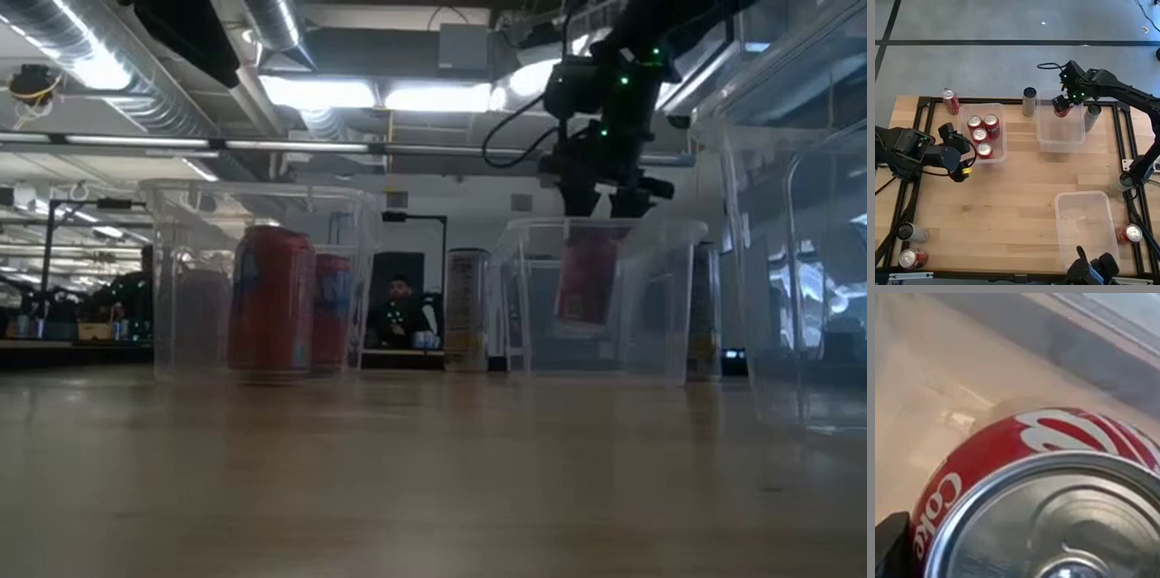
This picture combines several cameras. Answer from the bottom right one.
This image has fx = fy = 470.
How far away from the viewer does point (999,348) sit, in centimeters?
27.9 cm
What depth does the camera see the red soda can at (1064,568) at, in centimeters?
8.7 cm
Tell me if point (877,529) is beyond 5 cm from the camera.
yes
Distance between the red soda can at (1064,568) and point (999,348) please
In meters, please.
0.207 m
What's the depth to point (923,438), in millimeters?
274 mm
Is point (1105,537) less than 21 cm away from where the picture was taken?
yes
